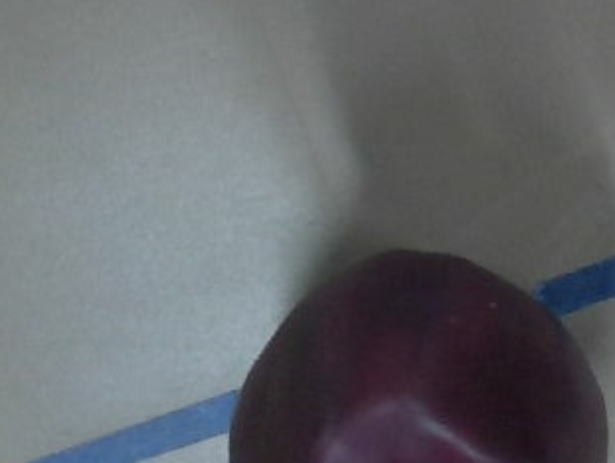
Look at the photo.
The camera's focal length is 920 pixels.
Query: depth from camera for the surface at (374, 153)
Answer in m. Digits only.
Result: 0.206
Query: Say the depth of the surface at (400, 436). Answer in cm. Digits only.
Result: 15.1
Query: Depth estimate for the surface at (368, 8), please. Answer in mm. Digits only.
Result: 197
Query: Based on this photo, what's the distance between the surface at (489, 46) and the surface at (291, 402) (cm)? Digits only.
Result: 8.8
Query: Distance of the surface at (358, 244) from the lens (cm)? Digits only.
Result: 21.3
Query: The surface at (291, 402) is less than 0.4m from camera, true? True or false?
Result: true
